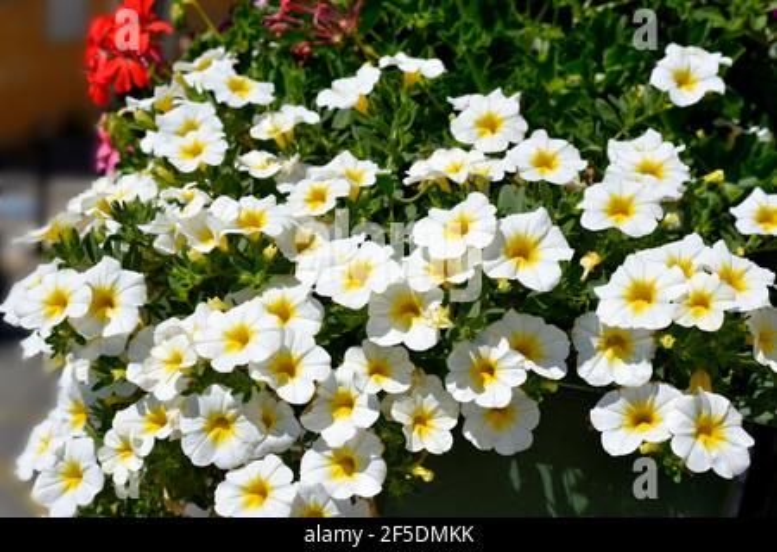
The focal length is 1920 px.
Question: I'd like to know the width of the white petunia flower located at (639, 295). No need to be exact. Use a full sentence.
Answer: Edge to edge, the white petunia flower located at (639, 295) spans 32 millimetres.

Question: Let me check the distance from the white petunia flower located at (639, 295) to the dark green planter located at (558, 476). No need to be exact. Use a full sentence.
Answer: Going straight from the white petunia flower located at (639, 295) to the dark green planter located at (558, 476) covers 86 millimetres.

